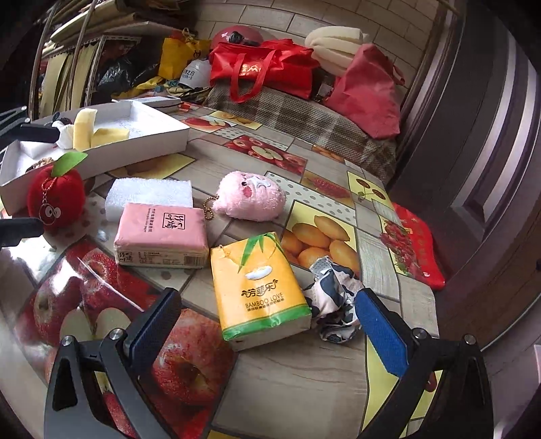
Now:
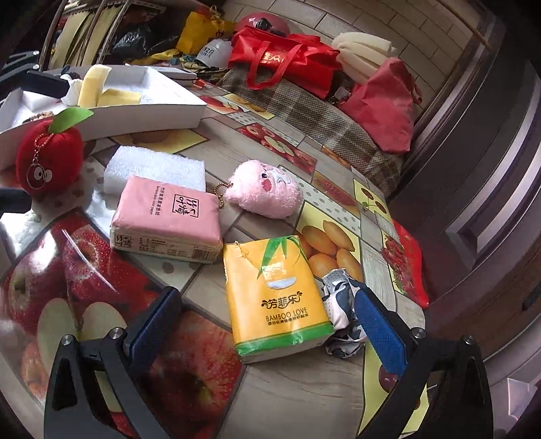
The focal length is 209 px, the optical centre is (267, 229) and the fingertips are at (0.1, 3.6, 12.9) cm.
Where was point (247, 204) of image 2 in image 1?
[233, 212]
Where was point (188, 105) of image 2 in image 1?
[172, 131]
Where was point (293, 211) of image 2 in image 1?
[278, 212]
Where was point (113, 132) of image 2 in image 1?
[108, 168]
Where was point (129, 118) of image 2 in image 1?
[120, 153]
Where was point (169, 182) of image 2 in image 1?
[160, 203]
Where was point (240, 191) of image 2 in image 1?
[225, 202]
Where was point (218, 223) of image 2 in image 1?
[204, 232]
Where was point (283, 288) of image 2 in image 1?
[260, 278]
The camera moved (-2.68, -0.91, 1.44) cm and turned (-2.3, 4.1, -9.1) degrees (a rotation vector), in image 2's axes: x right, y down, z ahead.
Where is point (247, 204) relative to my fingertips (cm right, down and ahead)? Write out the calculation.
Same point in image 1: (233, 212)
Lens distortion: small
Corrected for the turn = (233, 212) rotated by (2.3, -4.1, 9.1) degrees = (221, 197)
Disparity in x = 221 - 247 = -26 px
Pixels from centre = 221 - 267 = -46 px
Depth = (focal length · move right - pixels from centre · move ahead) / disparity = (209 · (-2.68) - (-46) · 1.44) / (-26) = (-560.12 - (-66.24)) / (-26) = -493.88 / (-26) = 19.0 cm
Right of the camera = (x - centre x) · depth / focal length = (247 - 267) · 19.0 / 209 = -1.8 cm
Down from the camera = (y - centre y) · depth / focal length = (204 - 229) · 19.0 / 209 = -2.3 cm
Offset = (right, down, depth) - fingertips = (-1.8, -2.3, 19.0) - (0.1, 3.6, 12.9) = (-1.9, -5.9, 6.1) cm
Between the fingers? no
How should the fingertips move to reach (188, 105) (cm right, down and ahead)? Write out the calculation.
Same point in image 1: (172, 131)
Lens distortion: noticeable, but triangulation still works here
Corrected for the turn = (172, 131) rotated by (2.3, -4.1, 9.1) degrees = (170, 101)
Disparity in x = 170 - 188 = -18 px
Pixels from centre = 170 - 267 = -97 px
Depth = (focal length · move right - pixels from centre · move ahead) / disparity = (209 · (-2.68) - (-97) · 1.44) / (-18) = (-560.12 - (-139.68)) / (-18) = -420.44 / (-18) = 23.4 cm
Right of the camera ≈ -10.7 cm
Down from the camera ≈ -16.9 cm
Offset = (right, down, depth) - fingertips = (-10.7, -16.9, 23.4) - (0.1, 3.6, 12.9) = (-10.8, -20.5, 10.5) cm
Between the fingers? no
